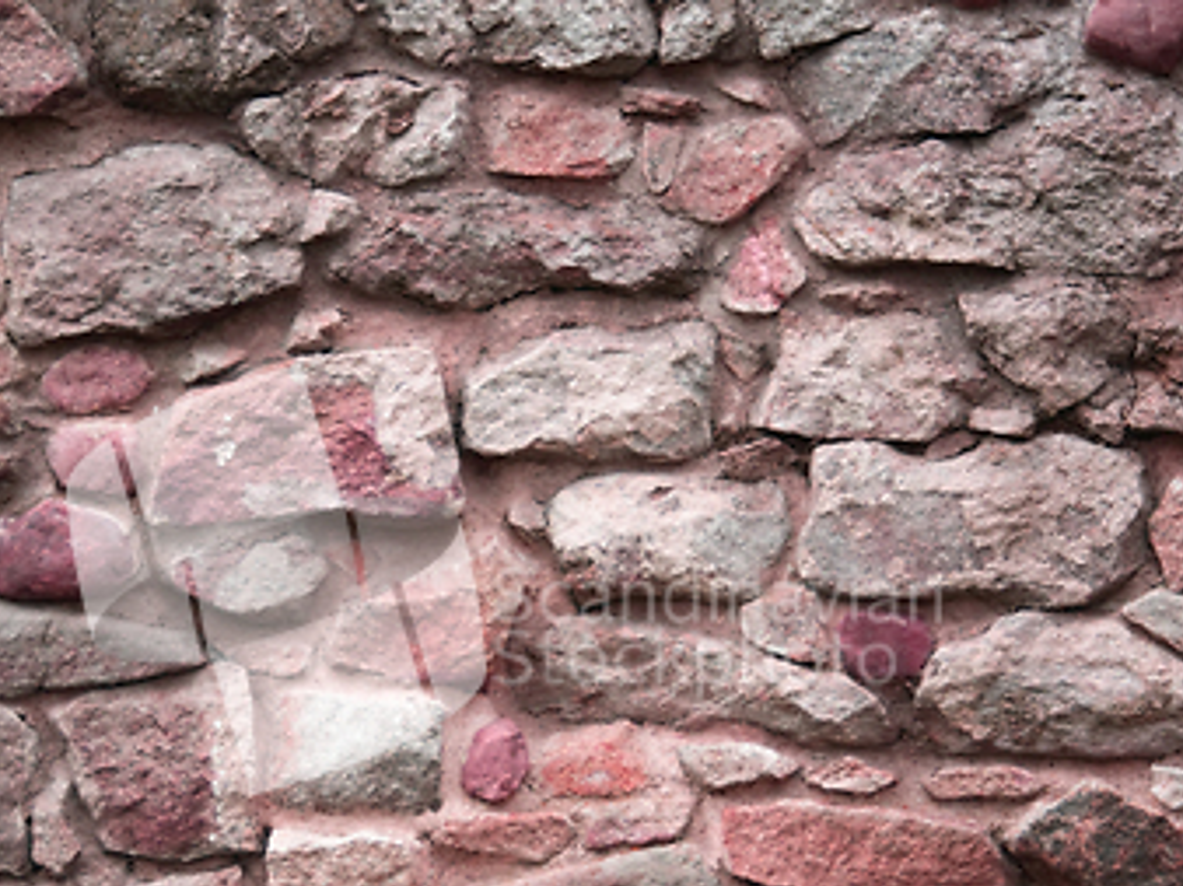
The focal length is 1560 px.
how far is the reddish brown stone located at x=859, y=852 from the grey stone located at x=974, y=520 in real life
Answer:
30cm
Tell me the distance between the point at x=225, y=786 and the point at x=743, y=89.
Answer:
77cm
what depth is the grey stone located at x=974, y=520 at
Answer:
135cm
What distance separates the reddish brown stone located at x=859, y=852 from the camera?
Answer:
134cm
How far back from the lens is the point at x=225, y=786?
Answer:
136cm
